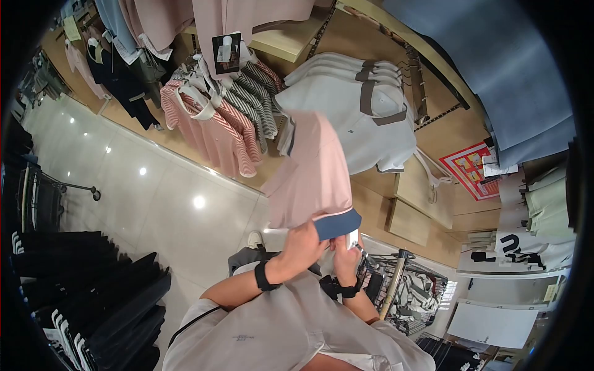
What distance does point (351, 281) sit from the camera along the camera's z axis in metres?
0.368

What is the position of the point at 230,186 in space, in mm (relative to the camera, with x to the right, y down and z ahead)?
(-460, 5, 1361)

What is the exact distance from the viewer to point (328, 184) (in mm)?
356

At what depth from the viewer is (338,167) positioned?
0.344 m

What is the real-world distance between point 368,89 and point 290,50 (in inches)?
10.55

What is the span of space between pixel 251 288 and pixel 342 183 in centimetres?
27.4

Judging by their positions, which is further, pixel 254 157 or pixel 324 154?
pixel 254 157

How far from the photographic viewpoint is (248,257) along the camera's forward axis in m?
0.611

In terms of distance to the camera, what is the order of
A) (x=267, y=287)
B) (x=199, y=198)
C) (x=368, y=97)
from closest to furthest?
1. (x=267, y=287)
2. (x=368, y=97)
3. (x=199, y=198)

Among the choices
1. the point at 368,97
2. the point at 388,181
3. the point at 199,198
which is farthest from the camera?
the point at 388,181

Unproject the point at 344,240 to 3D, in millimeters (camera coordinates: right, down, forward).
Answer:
(100, 104, 342)

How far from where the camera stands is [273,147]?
4.573ft

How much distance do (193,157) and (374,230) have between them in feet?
5.215

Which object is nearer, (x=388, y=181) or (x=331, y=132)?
(x=331, y=132)

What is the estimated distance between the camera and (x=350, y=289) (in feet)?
1.211

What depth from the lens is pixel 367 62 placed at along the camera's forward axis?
501 millimetres

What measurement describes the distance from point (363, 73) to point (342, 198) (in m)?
0.407

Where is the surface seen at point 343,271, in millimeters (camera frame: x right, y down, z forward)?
(106, 179, 356)

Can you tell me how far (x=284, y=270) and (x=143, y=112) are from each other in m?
1.151

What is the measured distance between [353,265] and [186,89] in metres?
0.681

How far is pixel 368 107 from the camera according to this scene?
0.523 meters

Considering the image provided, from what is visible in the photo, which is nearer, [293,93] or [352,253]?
[352,253]

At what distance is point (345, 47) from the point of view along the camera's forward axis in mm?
506
